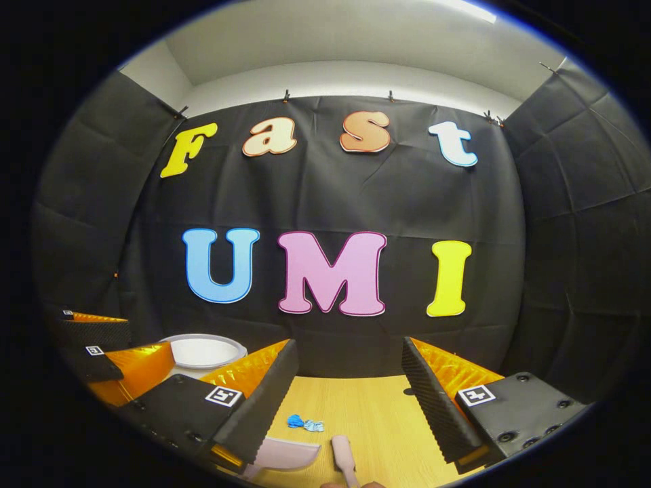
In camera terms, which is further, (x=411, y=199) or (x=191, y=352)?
(x=411, y=199)

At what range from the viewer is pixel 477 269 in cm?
64.9

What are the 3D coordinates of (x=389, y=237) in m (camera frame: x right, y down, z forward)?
(0.199, -0.023, 0.653)

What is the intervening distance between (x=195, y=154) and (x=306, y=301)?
0.779m

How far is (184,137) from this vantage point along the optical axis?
71.5 centimetres

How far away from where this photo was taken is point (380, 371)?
60.4 centimetres

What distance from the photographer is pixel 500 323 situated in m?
0.609

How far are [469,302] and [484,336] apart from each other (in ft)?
0.665

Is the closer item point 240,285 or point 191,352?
point 191,352

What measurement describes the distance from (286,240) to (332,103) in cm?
72.8

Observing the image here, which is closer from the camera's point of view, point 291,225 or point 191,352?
point 191,352

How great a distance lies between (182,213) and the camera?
25.54 inches

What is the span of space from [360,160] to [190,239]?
66.3 centimetres

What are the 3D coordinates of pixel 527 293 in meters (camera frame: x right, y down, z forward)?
(0.854, 0.239, 0.594)

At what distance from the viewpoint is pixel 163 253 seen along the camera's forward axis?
0.625m

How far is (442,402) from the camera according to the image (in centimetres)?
5.4

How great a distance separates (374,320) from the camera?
0.618 meters

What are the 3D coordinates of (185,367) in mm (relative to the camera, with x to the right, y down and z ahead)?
(-279, 261, 283)

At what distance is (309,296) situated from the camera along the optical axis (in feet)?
2.054

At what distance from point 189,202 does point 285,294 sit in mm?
505

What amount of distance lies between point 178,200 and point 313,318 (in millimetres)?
679
